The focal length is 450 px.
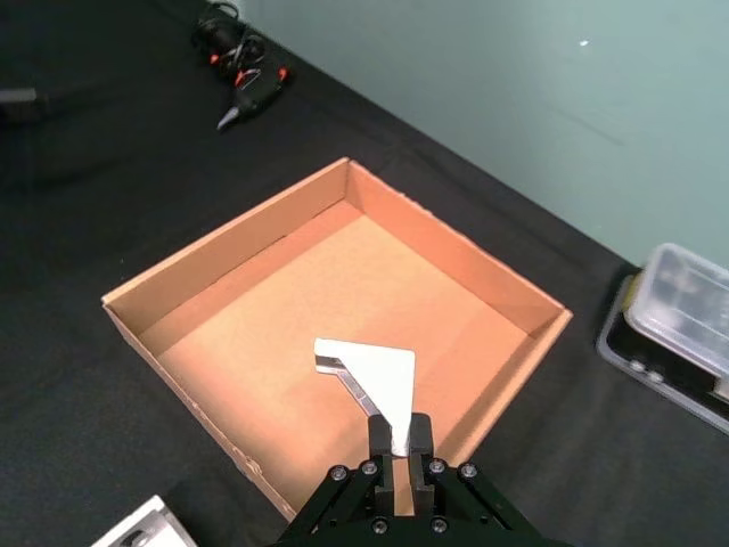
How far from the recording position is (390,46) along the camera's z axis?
2.503ft

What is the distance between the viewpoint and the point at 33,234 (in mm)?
317

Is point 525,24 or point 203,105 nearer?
point 203,105

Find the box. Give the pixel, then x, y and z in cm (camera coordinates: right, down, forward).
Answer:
(229, 244), at (-9.0, -2.0, 30.0)

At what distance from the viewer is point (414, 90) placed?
77.9cm

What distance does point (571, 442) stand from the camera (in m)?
0.276

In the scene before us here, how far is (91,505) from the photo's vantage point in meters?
0.221

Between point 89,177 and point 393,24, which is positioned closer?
point 89,177

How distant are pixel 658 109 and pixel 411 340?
0.470 m

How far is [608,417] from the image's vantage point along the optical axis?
29.0 centimetres

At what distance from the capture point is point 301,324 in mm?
299

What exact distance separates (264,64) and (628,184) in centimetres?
49.7

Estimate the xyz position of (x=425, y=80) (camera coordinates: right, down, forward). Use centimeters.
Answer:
(10.4, -32.6, 75.0)

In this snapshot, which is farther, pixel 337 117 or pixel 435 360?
pixel 337 117

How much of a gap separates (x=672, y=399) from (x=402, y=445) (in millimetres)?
251

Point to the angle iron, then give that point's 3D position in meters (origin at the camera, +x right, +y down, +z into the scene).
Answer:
(370, 377), at (0.003, 0.036, 0.157)

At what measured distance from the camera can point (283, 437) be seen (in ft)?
0.825

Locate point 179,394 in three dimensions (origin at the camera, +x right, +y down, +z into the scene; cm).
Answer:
(-10.2, 6.7, 24.8)

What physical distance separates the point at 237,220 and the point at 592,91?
0.515m
